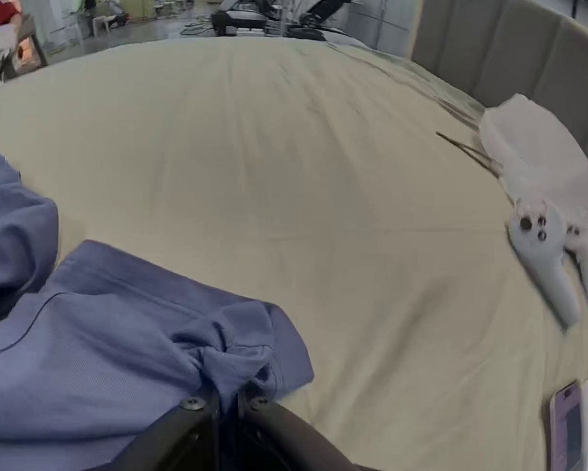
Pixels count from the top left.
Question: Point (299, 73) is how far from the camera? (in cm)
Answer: Looks like 40.4 centimeters.

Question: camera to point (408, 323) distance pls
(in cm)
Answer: Somewhere near 14.7 centimeters.

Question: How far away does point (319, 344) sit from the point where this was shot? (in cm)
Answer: It's about 12.9 centimeters away.

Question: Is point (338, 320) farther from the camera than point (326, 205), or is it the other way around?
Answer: Point (326, 205) lies farther out.

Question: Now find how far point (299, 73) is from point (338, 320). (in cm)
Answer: Around 40.7 centimeters.

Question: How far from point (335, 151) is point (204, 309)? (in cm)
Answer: I'd say 19.0 centimeters.

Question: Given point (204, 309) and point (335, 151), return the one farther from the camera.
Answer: Point (335, 151) is deeper.

